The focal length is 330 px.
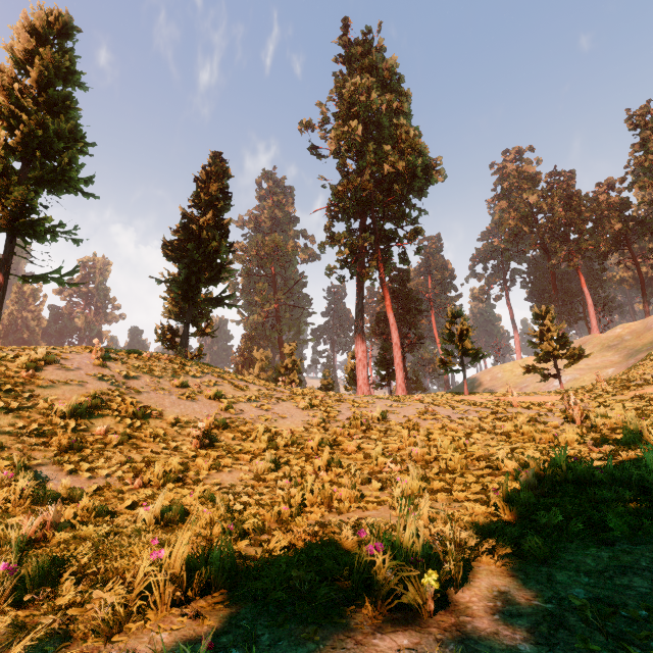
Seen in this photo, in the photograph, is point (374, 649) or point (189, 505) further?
point (189, 505)

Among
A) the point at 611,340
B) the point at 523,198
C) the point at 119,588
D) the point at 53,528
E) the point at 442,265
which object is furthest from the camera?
the point at 442,265

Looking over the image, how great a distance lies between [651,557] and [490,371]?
59556 mm

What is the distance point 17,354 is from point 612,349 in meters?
55.1

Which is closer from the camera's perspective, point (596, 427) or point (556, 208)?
point (596, 427)

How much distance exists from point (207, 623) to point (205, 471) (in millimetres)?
5939

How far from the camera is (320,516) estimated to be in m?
4.49

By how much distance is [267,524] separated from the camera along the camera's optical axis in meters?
4.17

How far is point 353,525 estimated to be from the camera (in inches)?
153

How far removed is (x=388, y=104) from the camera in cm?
3347

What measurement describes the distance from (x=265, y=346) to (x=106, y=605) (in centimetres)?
7033

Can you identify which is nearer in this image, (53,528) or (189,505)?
(53,528)

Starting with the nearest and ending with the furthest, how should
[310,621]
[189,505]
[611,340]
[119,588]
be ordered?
[310,621] → [119,588] → [189,505] → [611,340]

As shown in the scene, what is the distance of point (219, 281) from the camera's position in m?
22.1

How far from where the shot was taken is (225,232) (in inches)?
920

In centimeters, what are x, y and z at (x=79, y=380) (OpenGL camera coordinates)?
(-787, -170, -1039)

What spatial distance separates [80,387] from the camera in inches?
395

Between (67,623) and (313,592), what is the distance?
1.39 m

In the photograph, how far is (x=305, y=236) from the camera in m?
71.9

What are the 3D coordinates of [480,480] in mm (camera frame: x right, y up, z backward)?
(2491, -2491, -5297)

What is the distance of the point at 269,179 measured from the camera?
73.4 meters

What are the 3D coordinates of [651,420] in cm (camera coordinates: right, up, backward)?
(712, -207, -715)

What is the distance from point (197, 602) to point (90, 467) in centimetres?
636
